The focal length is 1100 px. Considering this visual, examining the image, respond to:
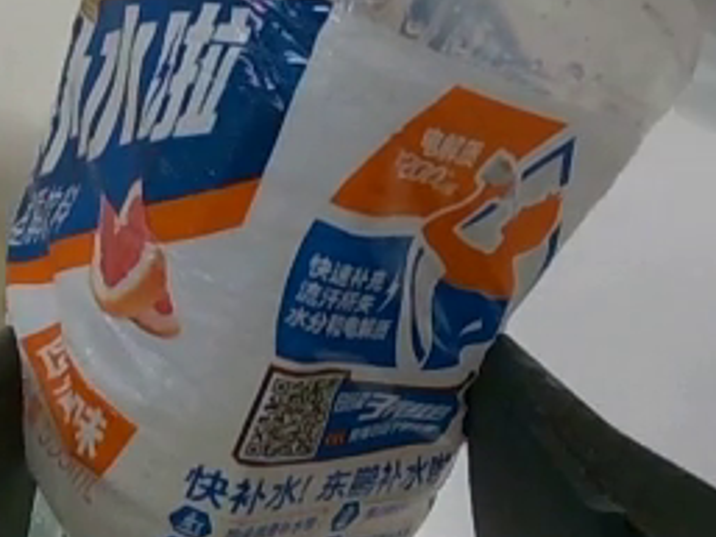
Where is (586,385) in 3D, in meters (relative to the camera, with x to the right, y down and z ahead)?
(0.093, 0.047, 0.455)

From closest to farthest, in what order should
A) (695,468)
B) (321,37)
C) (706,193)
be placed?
(321,37) → (695,468) → (706,193)

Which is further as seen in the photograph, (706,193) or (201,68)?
(706,193)

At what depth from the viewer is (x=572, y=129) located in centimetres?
11.0

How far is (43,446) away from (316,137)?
0.171 feet

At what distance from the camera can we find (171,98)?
105 millimetres

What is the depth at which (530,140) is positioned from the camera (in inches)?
4.26

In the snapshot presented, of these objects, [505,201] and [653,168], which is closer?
[505,201]

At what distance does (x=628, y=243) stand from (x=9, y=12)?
13.89 inches

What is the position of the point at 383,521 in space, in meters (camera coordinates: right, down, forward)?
(0.003, 0.030, 0.132)

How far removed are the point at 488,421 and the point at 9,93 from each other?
0.496 m

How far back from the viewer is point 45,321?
12.0 cm

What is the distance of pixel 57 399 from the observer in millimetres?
120

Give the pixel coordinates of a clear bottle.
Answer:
(316,251)

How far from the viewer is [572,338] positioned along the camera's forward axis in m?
0.463

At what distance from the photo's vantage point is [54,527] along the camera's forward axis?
0.425 feet

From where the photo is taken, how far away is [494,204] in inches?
4.35

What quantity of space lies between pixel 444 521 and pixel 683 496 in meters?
0.362
